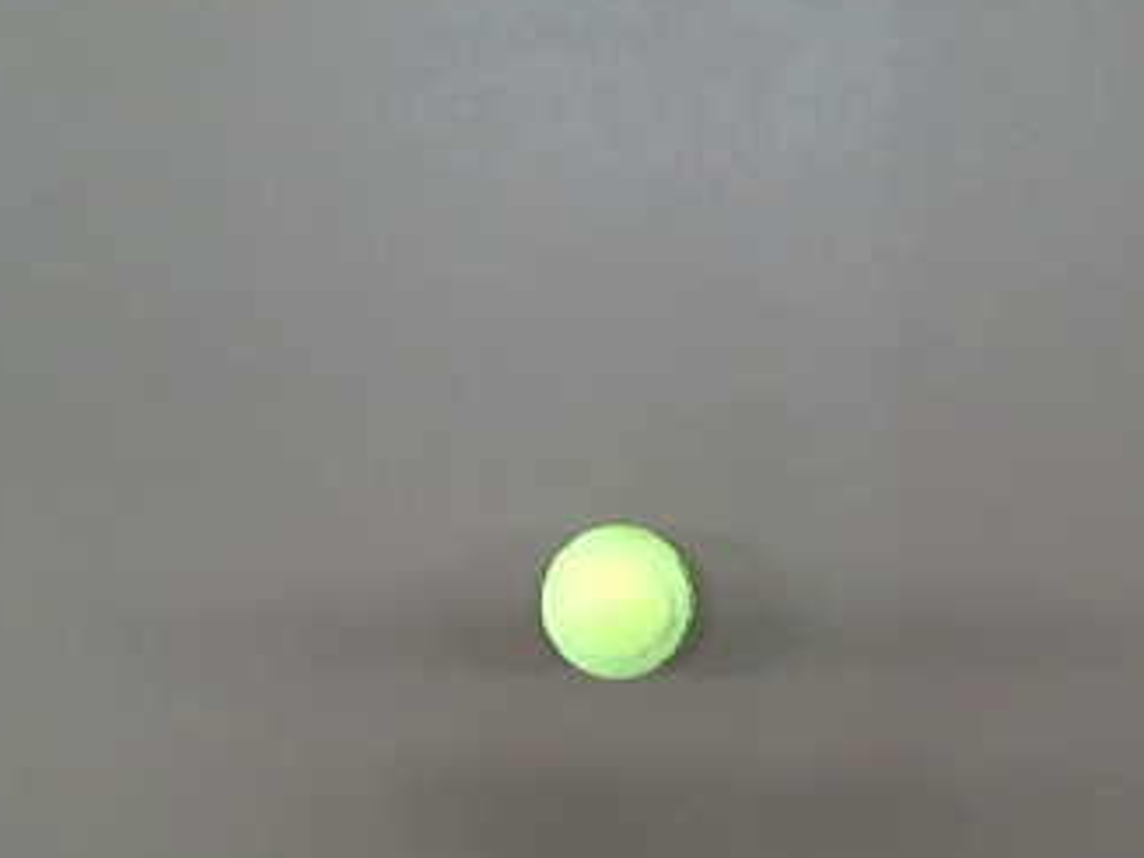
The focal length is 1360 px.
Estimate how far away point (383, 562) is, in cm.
61.9
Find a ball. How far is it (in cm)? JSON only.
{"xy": [613, 600], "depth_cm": 57.3}
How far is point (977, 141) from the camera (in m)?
0.579
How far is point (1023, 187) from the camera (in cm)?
58.2
